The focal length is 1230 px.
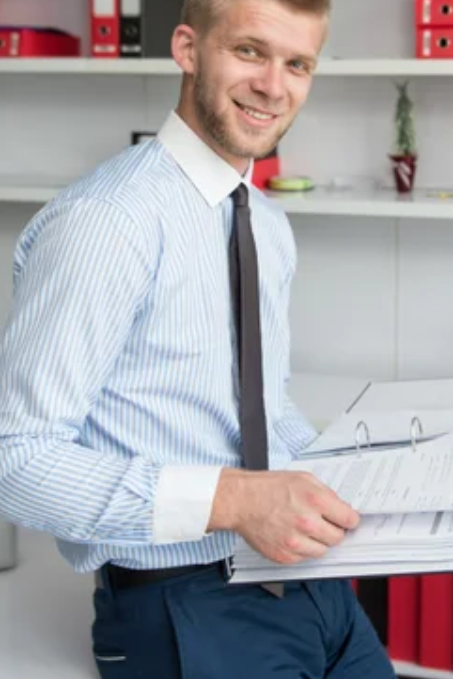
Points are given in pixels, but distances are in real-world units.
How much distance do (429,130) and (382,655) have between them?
6.08ft

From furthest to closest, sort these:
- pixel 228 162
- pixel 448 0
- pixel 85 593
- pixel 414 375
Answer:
1. pixel 414 375
2. pixel 448 0
3. pixel 85 593
4. pixel 228 162

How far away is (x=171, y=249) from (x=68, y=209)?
0.15 metres

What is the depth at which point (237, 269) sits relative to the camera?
1.65 m

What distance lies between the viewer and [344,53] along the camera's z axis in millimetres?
3345

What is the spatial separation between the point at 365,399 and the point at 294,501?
0.42m

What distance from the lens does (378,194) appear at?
321 cm

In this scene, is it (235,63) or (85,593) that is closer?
(235,63)

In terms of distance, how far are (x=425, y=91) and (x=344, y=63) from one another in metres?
0.35

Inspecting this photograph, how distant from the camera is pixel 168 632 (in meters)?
1.54

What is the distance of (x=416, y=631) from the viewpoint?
10.1ft

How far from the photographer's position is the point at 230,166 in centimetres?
166

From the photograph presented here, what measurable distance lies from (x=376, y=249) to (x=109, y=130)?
86 centimetres

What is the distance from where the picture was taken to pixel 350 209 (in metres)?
3.04

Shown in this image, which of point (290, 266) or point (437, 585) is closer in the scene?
point (290, 266)

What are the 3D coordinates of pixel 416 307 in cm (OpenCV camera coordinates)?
(53, -9, 339)

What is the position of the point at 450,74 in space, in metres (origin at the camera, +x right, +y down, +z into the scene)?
(0.54, -0.64, 2.94)

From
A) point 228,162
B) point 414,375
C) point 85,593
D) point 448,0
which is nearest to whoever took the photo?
point 228,162

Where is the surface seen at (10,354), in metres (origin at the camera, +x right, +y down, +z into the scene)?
(-0.25, 0.02, 1.43)

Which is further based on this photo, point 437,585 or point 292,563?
point 437,585

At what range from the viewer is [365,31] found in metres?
3.33

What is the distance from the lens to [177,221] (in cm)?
156

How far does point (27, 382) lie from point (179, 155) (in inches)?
15.8
